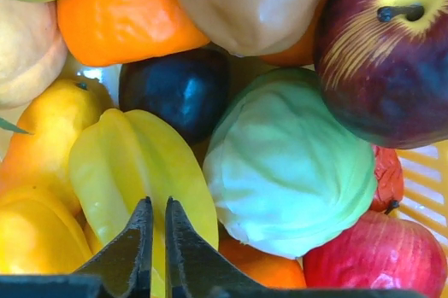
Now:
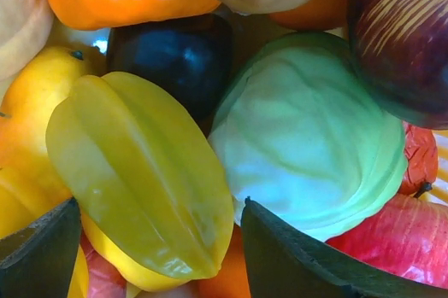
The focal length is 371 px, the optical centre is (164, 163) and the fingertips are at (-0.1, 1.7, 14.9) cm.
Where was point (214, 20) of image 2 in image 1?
[210, 54]
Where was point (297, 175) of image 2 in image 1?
[286, 190]
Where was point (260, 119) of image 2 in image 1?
[254, 141]
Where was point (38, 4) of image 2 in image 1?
[57, 38]
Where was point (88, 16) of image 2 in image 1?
[99, 55]
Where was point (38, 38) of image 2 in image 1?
[56, 65]
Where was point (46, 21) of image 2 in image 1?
[62, 54]
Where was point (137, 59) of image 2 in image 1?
[146, 90]
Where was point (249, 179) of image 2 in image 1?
[243, 193]
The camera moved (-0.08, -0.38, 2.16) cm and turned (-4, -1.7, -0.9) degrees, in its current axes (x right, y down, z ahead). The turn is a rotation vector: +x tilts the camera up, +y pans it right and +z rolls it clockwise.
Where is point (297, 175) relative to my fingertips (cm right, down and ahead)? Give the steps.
In image 1: (286, 190)
Lens distortion: small
With the camera's turn undone = (286, 190) rotated by (4, 1.7, 0.9) degrees = (298, 166)
Parallax in y = 166 - 175 = -9 px, too small to triangulate
Estimated depth ≈ 14.1 cm
Right of the camera = (x - centre x) · depth / focal length = (297 - 164) · 14.1 / 371 = 5.1 cm
Down from the camera = (y - centre y) · depth / focal length = (175 - 163) · 14.1 / 371 = 0.5 cm
From the fingertips = (right, down, depth) - fingertips = (5.1, 0.5, 14.1) - (-0.1, 1.7, 14.9) = (5.2, -1.2, -0.8) cm
Between the fingers? no
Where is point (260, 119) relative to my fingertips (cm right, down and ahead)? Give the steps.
In image 1: (254, 141)
Lens distortion: small
With the camera's turn undone = (254, 141) rotated by (4, 1.7, 0.9) degrees = (267, 116)
Parallax in x = 267 - 260 = 7 px, too small to triangulate
Estimated depth ≈ 14.5 cm
Right of the camera = (x - centre x) · depth / focal length = (260 - 164) · 14.5 / 371 = 3.8 cm
Down from the camera = (y - centre y) · depth / focal length = (119 - 163) · 14.5 / 371 = -1.7 cm
From the fingertips = (right, down, depth) - fingertips = (3.8, -1.7, 14.5) - (-0.1, 1.7, 14.9) = (3.9, -3.4, -0.4) cm
Between the fingers? no
